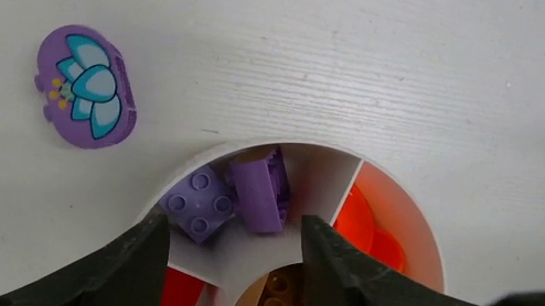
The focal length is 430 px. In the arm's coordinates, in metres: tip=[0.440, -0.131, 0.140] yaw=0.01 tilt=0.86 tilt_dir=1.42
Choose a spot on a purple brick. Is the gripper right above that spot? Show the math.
Purple brick: at (262, 184)
Spot straight below the gripper: (217, 206)
Error right in the picture ≈ 0.017 m
Error up in the picture ≈ 0.011 m
Picture right, in the arm's axes = (cos(yaw), sin(yaw)) = (cos(0.01), sin(0.01)) = (1.000, 0.010)
Picture up, in the arm's axes = (-sin(yaw), cos(yaw)) = (-0.010, 1.000)
Move = error right * picture right + error up * picture up = 0.017 * (1.000, 0.010) + 0.011 * (-0.010, 1.000) = (0.017, 0.011) m
Target = tip + move = (0.440, -0.131) + (0.017, 0.011) = (0.457, -0.120) m
Distance to move = sqrt(0.017^2 + 0.011^2) = 0.02025 m
Lined up (within 0.02 m)? 0.02025 >= 0.02, so no
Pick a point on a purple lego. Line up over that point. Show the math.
Purple lego: at (83, 77)
Spot straight below the gripper: (217, 206)
Error right in the picture ≈ -0.064 m
Error up in the picture ≈ 0.064 m
Picture right, in the arm's axes = (cos(yaw), sin(yaw)) = (cos(0.01), sin(0.01)) = (1.000, 0.010)
Picture up, in the arm's axes = (-sin(yaw), cos(yaw)) = (-0.010, 1.000)
Move = error right * picture right + error up * picture up = -0.064 * (1.000, 0.010) + 0.064 * (-0.010, 1.000) = (-0.065, 0.063) m
Target = tip + move = (0.440, -0.131) + (-0.065, 0.063) = (0.375, -0.068) m
Distance to move = sqrt((-0.065)^2 + 0.063^2) = 0.091 m
Lined up to begin with (within 0.02 m)? 0.091 >= 0.02, so no
